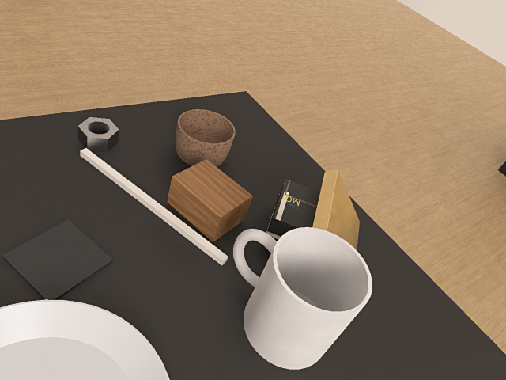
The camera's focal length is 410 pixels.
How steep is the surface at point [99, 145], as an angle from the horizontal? about 90°
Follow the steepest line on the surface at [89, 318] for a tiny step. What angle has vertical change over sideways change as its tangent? about 43°
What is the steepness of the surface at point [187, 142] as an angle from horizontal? about 89°
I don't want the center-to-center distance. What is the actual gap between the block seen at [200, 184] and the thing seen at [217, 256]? about 0.7 centimeters
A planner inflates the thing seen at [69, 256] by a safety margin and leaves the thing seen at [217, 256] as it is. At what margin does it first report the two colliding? about 7.0 centimeters
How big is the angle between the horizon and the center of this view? about 41°
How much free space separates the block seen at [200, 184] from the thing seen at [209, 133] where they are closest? about 2.5 centimeters
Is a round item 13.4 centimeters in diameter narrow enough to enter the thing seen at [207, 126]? no
